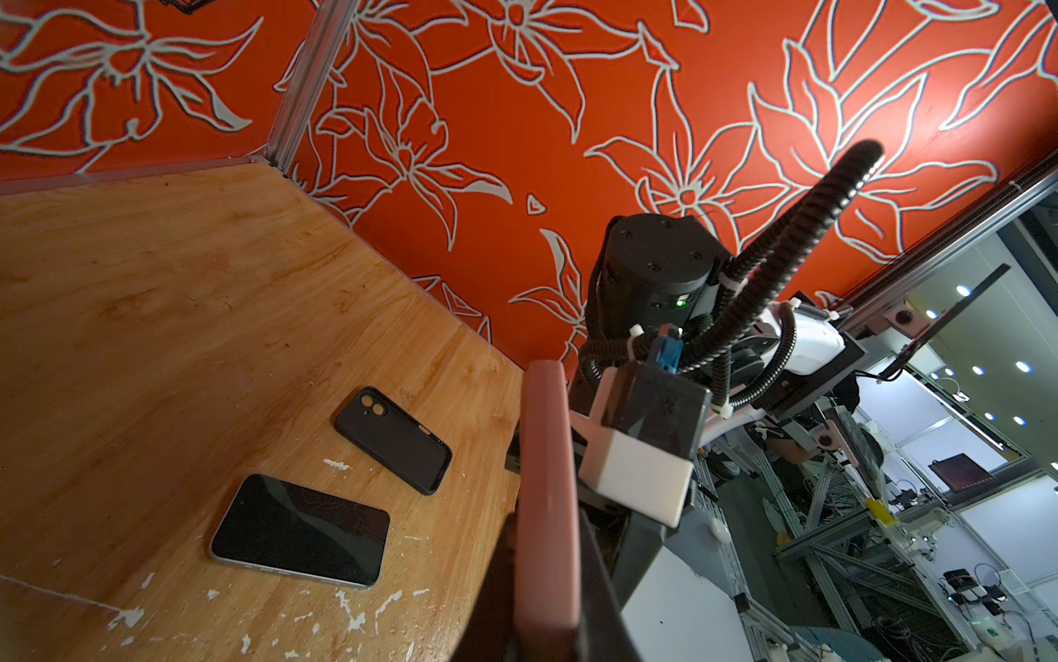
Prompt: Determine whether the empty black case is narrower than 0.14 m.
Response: yes

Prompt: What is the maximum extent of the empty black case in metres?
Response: 0.156

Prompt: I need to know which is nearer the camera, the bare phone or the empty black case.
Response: bare phone

